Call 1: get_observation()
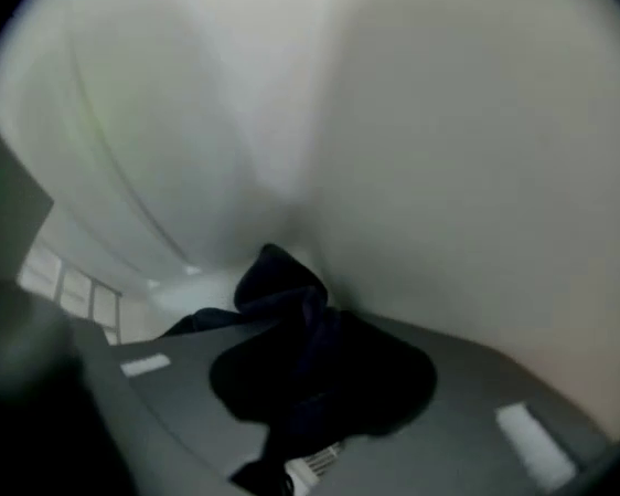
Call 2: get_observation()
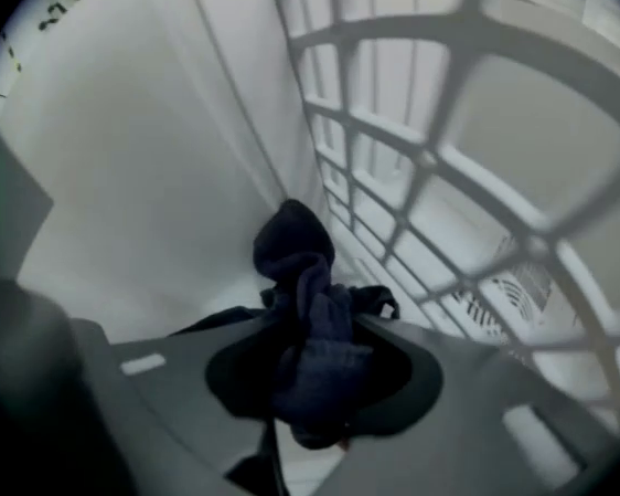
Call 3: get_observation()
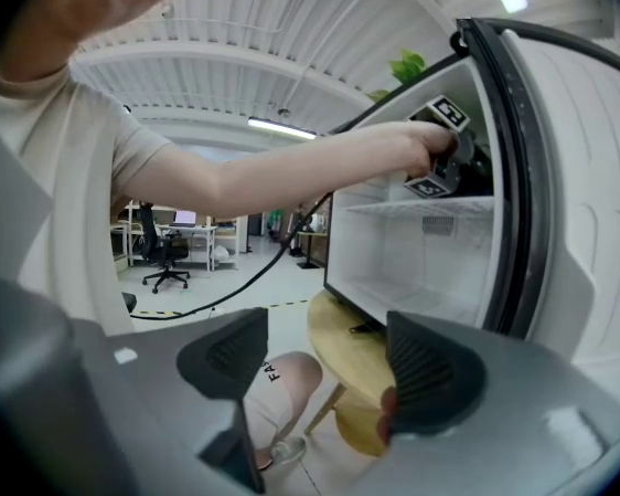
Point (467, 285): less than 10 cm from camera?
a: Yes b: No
b: No
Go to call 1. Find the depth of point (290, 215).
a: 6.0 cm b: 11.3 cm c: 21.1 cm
b: 11.3 cm
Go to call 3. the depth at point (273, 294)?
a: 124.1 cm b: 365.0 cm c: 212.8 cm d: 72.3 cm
c: 212.8 cm
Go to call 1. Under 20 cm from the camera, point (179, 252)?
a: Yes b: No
a: Yes
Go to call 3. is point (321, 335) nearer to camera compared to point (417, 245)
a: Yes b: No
a: Yes
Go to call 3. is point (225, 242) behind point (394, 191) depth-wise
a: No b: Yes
b: Yes
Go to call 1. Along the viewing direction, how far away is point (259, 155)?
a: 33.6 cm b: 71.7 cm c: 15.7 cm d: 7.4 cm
d: 7.4 cm
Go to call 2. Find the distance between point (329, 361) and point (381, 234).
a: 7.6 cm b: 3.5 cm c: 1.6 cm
a: 7.6 cm
